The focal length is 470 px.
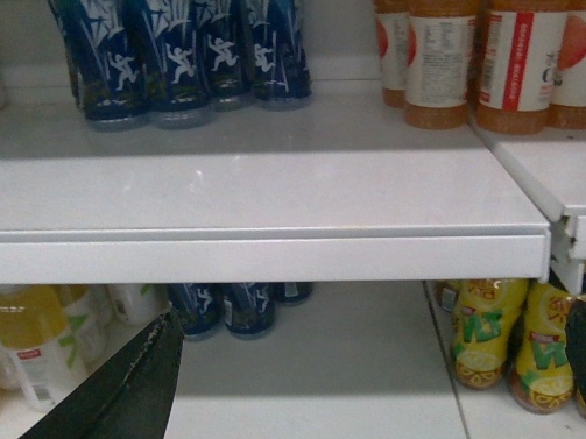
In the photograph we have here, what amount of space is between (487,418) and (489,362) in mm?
62

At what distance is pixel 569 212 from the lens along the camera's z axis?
0.930ft

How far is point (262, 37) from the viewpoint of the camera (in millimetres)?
513

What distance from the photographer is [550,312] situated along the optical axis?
1.428 ft

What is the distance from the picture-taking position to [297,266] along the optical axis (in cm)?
31.2

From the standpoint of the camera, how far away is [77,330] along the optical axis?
573 mm

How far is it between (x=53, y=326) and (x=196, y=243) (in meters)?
0.29

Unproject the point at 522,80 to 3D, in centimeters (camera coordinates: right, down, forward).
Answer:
(19.9, -12.1, 39.5)

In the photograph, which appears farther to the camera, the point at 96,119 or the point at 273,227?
the point at 96,119

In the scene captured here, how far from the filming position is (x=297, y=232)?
12.14 inches

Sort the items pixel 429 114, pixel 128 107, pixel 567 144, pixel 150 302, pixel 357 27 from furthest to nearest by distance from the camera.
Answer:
pixel 150 302, pixel 357 27, pixel 128 107, pixel 429 114, pixel 567 144

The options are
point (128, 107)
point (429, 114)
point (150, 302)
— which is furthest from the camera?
point (150, 302)

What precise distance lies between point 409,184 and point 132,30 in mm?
318

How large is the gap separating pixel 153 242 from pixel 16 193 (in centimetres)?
14.7

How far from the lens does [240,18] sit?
20.71 inches

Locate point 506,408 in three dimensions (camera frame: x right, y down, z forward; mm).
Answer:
(242, 216, 513)

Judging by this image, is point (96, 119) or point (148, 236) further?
point (96, 119)

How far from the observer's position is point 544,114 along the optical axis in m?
0.41

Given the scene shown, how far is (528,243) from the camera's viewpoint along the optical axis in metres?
0.29

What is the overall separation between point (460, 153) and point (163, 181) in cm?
25.3

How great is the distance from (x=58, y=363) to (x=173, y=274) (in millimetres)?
294

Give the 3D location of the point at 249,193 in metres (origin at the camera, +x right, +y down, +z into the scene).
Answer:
(-0.033, -0.019, 0.362)

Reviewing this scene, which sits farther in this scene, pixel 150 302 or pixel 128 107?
pixel 150 302
